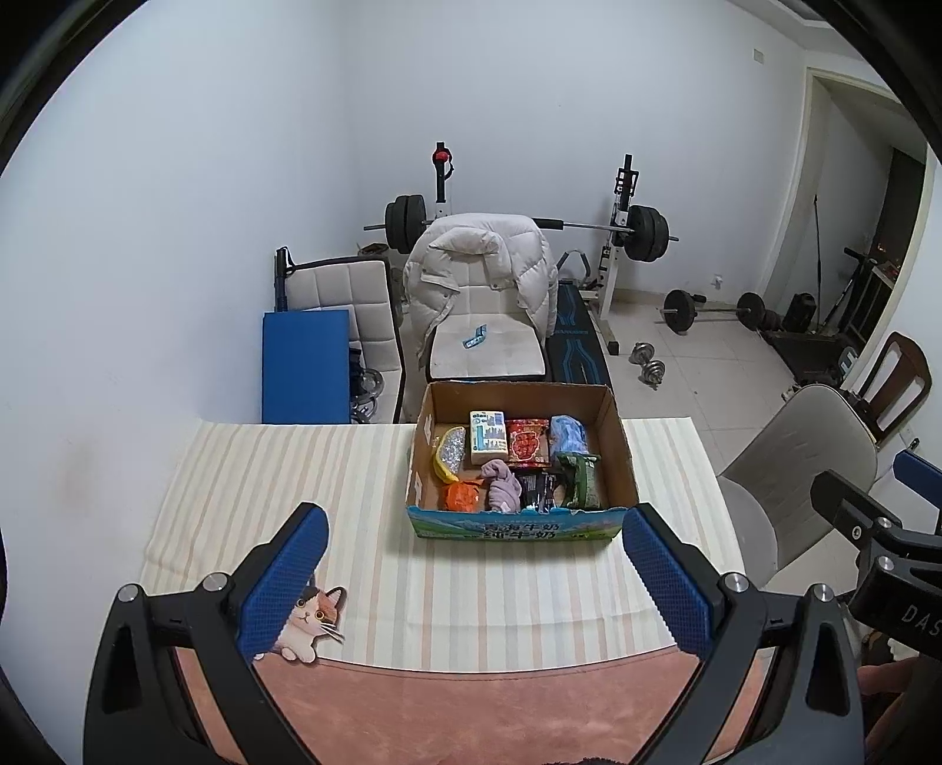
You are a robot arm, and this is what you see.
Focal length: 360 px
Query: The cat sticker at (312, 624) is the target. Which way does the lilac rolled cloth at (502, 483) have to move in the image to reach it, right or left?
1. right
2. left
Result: 2. left
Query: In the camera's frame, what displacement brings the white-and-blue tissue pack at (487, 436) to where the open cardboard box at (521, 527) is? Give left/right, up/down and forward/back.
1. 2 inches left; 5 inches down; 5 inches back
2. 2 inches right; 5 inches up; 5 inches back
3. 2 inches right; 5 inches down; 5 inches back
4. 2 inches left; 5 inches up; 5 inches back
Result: 3. 2 inches right; 5 inches down; 5 inches back
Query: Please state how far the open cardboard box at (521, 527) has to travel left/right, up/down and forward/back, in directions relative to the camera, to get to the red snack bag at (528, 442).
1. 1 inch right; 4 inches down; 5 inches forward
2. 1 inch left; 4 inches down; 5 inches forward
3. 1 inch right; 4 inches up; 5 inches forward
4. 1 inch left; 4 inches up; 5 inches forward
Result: 3. 1 inch right; 4 inches up; 5 inches forward
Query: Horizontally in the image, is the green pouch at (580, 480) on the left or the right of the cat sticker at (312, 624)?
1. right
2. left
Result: 1. right
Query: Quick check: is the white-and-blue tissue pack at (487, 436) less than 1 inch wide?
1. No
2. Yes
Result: 1. No
